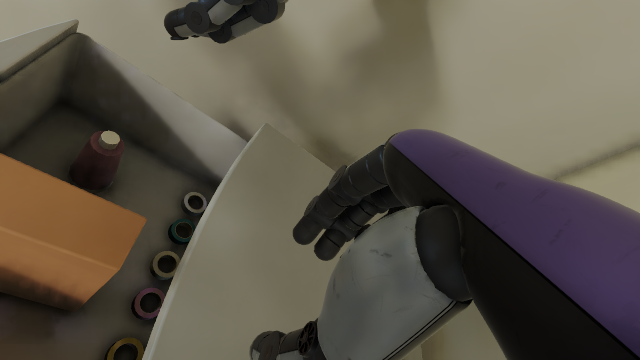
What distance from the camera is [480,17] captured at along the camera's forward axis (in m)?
0.479

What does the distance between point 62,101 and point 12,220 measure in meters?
0.344

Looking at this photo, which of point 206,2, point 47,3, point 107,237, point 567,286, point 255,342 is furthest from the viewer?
point 47,3

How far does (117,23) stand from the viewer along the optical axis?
60.2 cm

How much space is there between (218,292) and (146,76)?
1.073 feet

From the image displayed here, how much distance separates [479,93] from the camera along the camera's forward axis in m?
0.558

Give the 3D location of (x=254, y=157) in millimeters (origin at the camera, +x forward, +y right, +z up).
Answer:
(480, -100, 34)

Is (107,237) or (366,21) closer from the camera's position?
(107,237)

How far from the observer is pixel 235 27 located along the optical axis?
0.301 m

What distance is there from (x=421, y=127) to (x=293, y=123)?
266 millimetres

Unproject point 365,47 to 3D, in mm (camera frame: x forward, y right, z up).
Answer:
(543, 78, 229)

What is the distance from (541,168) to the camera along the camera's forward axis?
0.636m

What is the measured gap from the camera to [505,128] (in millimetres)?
593

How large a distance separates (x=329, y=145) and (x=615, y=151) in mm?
539

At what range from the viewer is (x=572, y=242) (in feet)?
0.271

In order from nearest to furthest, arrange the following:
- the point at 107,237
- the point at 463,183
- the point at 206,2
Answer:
the point at 463,183 → the point at 206,2 → the point at 107,237

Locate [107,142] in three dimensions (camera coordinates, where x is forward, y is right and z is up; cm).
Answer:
(41.3, -27.9, 4.9)

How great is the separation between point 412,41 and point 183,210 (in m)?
0.491

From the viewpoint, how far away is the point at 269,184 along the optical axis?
0.476m

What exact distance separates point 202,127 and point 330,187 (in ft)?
1.067

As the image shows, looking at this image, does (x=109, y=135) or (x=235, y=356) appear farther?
(x=109, y=135)

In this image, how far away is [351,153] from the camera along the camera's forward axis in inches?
27.76

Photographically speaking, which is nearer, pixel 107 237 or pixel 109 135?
pixel 107 237
